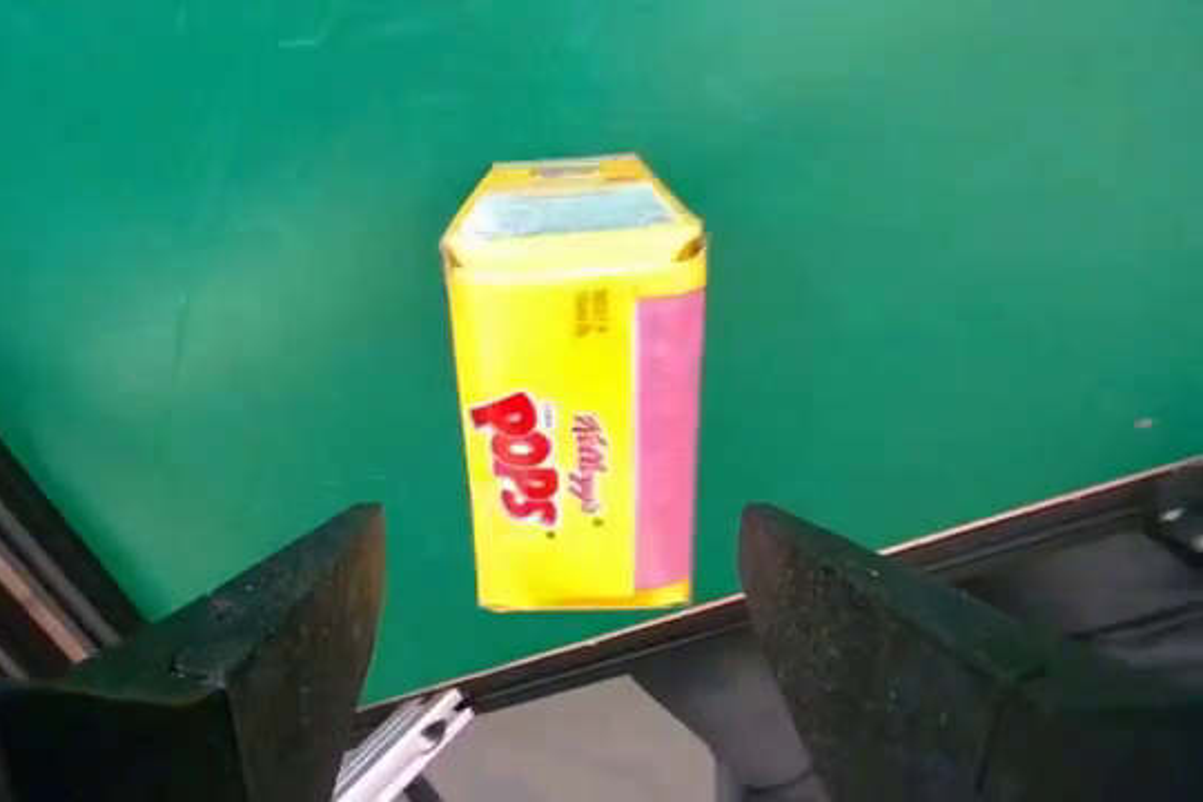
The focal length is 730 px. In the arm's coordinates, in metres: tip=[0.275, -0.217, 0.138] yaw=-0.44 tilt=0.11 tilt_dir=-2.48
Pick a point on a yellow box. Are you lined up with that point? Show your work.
Yellow box: pixel (573, 243)
Going straight down, the gripper lands at: (563, 492)
Gap right in the image ≈ 0.001 m
Gap up in the image ≈ 0.041 m
Image right, in the arm's axes = (cos(yaw), sin(yaw)) = (cos(-0.44), sin(-0.44)) = (0.905, -0.426)
Image up, in the arm's axes = (-sin(yaw), cos(yaw)) = (0.426, 0.905)
Move = gap right × image right + gap up × image up = 0.001 × (0.905, -0.426) + 0.041 × (0.426, 0.905) = (0.018, 0.037) m
Goal = tip + move = (0.275, -0.217) + (0.018, 0.037) = (0.293, -0.180) m
Distance to move = √(0.018² + 0.037²) = 0.041 m
Lined up (within 0.02 m)? 0.041 ≥ 0.02, so no
